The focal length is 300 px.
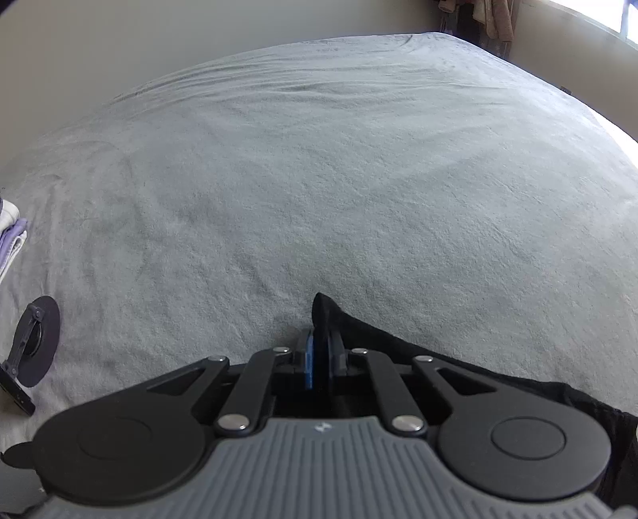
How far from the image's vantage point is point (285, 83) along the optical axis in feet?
1.456

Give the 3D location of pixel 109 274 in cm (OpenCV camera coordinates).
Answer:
(-17.1, 0.7, 19.5)

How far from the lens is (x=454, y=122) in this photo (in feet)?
1.127

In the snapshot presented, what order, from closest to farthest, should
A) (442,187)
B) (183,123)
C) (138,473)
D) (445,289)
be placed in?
(138,473) → (445,289) → (442,187) → (183,123)

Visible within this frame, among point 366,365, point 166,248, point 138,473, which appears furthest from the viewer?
point 166,248

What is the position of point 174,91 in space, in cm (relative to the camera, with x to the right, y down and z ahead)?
(-30.0, -35.6, 47.8)

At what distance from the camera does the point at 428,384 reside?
75mm

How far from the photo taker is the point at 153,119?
0.393 meters

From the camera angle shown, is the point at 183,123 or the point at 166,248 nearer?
the point at 166,248

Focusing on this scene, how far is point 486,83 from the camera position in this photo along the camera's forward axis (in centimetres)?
50.7

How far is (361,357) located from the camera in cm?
10.1

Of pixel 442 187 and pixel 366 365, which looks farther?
pixel 442 187

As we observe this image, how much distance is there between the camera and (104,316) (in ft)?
0.557

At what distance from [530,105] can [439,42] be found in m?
0.608

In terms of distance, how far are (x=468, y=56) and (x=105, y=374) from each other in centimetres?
115.0

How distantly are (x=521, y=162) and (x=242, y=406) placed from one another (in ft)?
1.252

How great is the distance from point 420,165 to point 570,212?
0.179 meters

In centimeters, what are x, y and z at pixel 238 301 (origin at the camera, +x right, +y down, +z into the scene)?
(-5.1, 2.3, 17.9)

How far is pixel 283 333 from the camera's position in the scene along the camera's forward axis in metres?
0.166

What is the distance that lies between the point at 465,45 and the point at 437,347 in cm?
128.0

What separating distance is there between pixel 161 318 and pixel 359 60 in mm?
680

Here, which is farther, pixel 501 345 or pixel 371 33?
pixel 371 33

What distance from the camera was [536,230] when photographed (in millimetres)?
213
